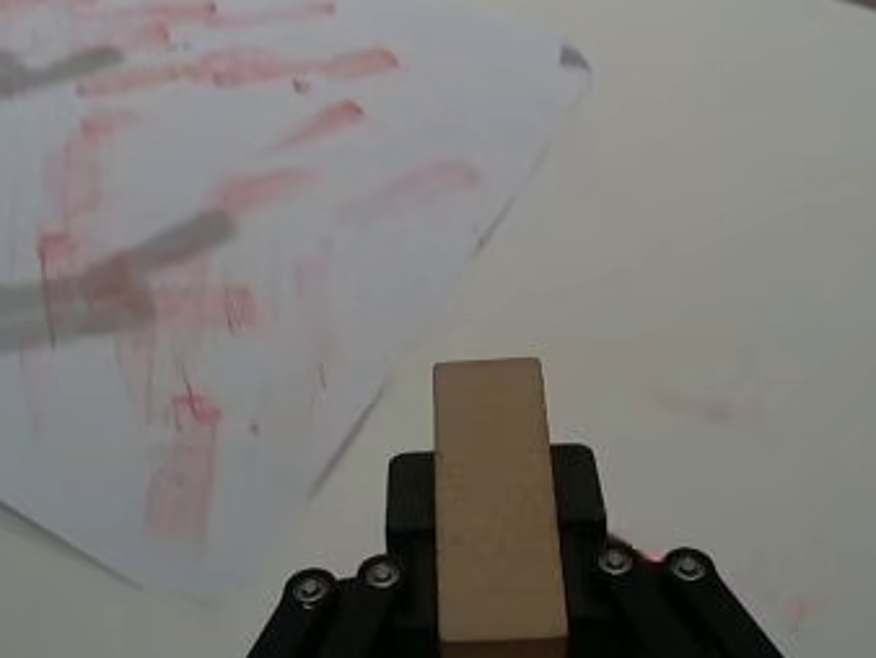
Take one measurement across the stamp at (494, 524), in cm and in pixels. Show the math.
True size ≈ 1.8 cm
Edges: (437, 528), (559, 520)
Size in the image = √((559 - 437)² + (528 - 520)²) = 122 px
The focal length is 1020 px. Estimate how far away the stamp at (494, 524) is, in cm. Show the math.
Distance = focal length × true size / size in the image = 1020 × 1.8 / 122 = 15.0 cm
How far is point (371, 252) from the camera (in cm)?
27.2
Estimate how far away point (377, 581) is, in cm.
14.4
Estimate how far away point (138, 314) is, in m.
0.255
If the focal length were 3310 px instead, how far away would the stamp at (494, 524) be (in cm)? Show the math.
Distance = focal length × true size / size in the image = 3310 × 1.8 / 122 = 48.8 cm
